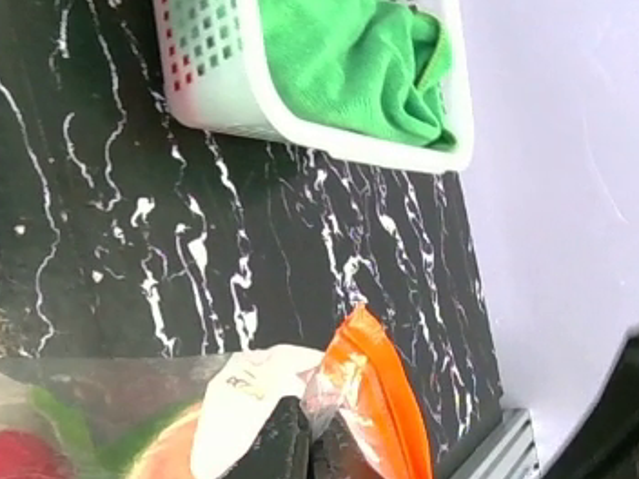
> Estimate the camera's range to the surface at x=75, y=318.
36.7 cm.
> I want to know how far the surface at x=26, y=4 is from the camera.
38.1 cm.
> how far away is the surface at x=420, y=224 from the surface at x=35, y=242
42.2 cm.
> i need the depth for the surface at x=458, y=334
73.6 cm.
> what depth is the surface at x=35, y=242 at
35.8 cm.
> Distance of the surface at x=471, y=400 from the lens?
73.8 cm.
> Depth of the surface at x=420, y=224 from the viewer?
70.3 cm.
